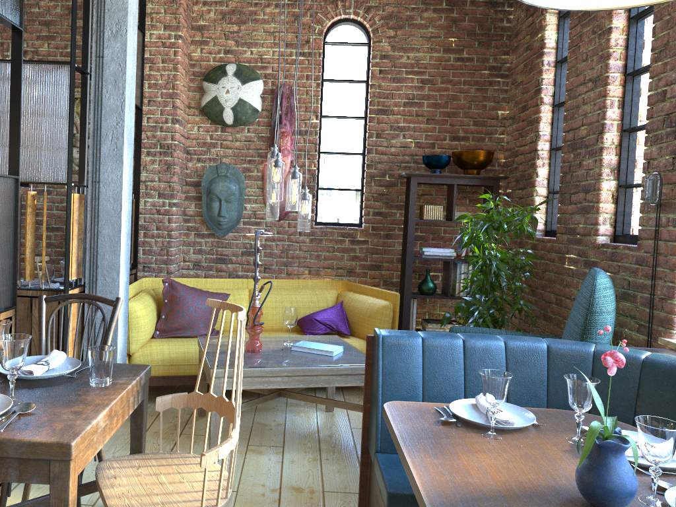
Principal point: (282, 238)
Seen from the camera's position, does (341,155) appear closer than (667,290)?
No

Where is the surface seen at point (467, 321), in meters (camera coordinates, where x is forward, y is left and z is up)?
(3.77, -1.20, -0.54)

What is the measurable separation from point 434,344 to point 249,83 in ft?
10.1

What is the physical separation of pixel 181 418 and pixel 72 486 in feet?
7.42

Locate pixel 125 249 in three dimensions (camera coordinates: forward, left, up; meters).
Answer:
(3.58, 0.97, -0.07)

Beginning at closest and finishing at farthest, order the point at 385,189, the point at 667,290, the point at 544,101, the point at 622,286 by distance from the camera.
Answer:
the point at 667,290 < the point at 622,286 < the point at 544,101 < the point at 385,189

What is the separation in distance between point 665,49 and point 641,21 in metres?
0.59

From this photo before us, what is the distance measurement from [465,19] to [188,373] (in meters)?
3.60

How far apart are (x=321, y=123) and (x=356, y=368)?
2.55 metres

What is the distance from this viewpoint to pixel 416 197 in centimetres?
457

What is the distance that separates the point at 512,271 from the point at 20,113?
2959mm

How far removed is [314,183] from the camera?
4.95 meters

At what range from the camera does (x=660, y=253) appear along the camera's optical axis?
2.70 meters

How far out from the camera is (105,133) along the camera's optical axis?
346 centimetres

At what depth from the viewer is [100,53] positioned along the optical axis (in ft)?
11.3

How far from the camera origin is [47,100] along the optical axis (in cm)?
322

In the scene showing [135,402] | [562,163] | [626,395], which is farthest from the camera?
[562,163]

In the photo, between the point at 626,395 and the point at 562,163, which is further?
the point at 562,163

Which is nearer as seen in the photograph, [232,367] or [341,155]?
[232,367]

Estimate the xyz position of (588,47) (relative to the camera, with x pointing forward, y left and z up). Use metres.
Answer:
(3.48, -1.83, 1.14)

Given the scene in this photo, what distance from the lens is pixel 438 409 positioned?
1973 mm

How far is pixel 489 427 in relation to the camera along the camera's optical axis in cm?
181

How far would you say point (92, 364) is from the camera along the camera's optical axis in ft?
6.11
